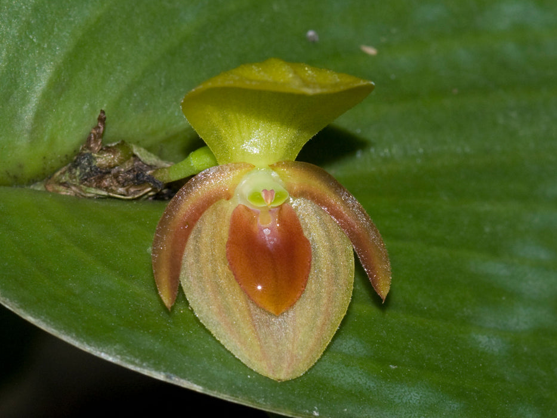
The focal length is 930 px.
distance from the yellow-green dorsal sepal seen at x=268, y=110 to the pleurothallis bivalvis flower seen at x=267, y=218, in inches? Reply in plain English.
I'd say 0.2 inches.

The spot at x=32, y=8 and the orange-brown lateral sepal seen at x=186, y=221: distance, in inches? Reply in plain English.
The distance is about 0.5 inches.

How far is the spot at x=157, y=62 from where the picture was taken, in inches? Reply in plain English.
It's 2.0 inches away.

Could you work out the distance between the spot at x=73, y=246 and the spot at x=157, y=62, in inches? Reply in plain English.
I get 0.5 inches.

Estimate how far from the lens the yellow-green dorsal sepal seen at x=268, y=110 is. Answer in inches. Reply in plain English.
The camera is 1.8 inches from the yellow-green dorsal sepal seen at x=268, y=110.

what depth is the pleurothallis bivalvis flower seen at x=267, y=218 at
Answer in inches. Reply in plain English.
1.9 inches from the camera.

